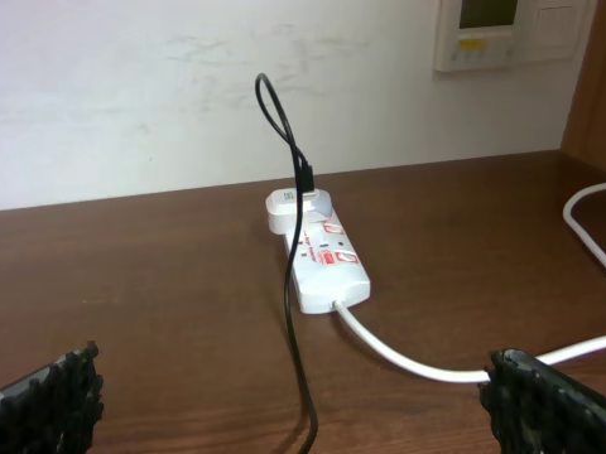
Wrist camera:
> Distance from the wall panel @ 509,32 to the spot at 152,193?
about 55.9 centimetres
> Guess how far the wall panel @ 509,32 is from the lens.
about 57.1 centimetres
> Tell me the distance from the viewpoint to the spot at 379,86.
about 58.8 centimetres
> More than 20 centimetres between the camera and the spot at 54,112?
yes
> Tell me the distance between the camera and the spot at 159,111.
about 55.1 centimetres
